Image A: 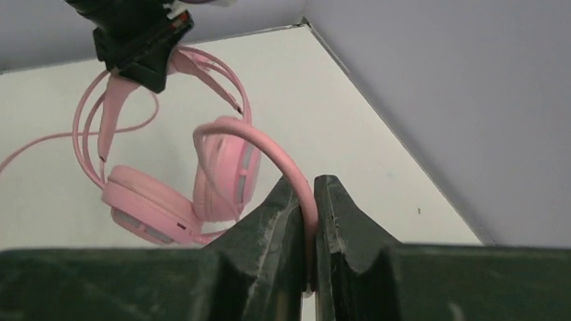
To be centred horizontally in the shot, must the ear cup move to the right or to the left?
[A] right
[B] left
[A]
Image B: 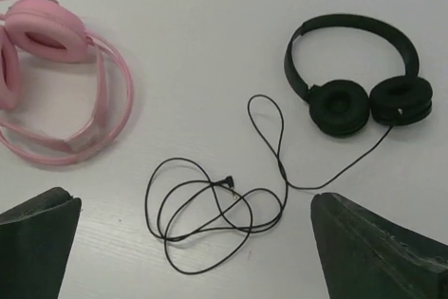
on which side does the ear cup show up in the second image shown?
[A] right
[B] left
[A]
